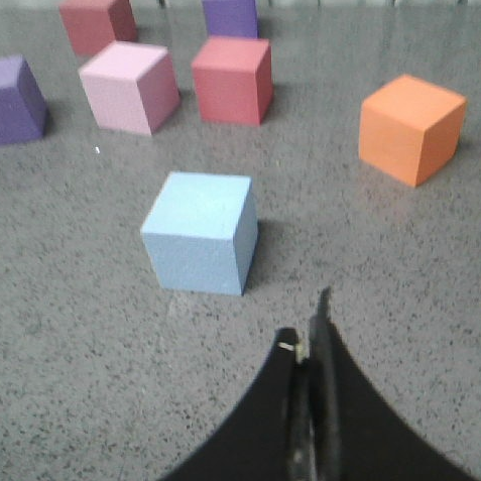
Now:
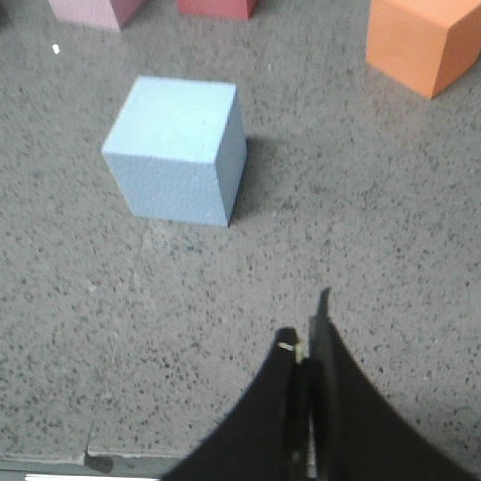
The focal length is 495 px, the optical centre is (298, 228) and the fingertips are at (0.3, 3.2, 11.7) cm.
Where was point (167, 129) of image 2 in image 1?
[194, 213]
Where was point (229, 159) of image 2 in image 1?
[244, 237]
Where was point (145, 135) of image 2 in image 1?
[176, 218]
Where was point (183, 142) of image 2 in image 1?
[206, 223]
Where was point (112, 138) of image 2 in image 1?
[149, 221]
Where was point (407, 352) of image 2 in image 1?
[400, 403]
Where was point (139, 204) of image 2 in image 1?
[168, 276]
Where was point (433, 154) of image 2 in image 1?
[418, 233]
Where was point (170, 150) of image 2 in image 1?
[196, 230]
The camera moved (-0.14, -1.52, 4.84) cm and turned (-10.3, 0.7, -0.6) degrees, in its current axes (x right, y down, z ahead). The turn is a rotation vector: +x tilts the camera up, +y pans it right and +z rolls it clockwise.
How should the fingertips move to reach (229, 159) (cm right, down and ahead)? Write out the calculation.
Same point in image 1: (244, 237)
Lens distortion: small, but the parallax is too slight for a reliable depth
Depth ≈ 28.3 cm
Right of the camera = (x - centre x) × depth / focal length = (229 - 298) × 28.3 / 495 = -3.9 cm
Down from the camera = (y - centre y) × depth / focal length = (159 - 228) × 28.3 / 495 = -3.9 cm
Offset = (right, down, depth) - fingertips = (-3.9, -3.9, 28.3) - (0.3, 3.2, 11.7) = (-4.2, -7.1, 16.6) cm
Between the fingers? no
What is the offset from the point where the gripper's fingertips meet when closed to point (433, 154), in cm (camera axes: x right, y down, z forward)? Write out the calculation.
Same point in image 1: (418, 233)
Lens distortion: small
Without the rotation = (418, 233) rotated by (10.3, -0.7, 0.6) degrees = (414, 145)
Shift in x = 414 - 433 = -19 px
Pixels from centre = 414 - 298 = 116 px
Depth = (focal length × move right - pixels from centre × move ahead) / shift = (495 × (-0.14) - 116 × 4.84) / (-19) = (-69.3 - 561.44) / (-19) = -630.74 / (-19) = 33.2 cm
Right of the camera = (x - centre x) × depth / focal length = (433 - 298) × 33.2 / 495 = 9.1 cm
Down from the camera = (y - centre y) × depth / focal length = (154 - 228) × 33.2 / 495 = -5.0 cm
Offset = (right, down, depth) - fingertips = (9.1, -5.0, 33.2) - (0.3, 3.2, 11.7) = (8.8, -8.2, 21.5) cm
Between the fingers? no
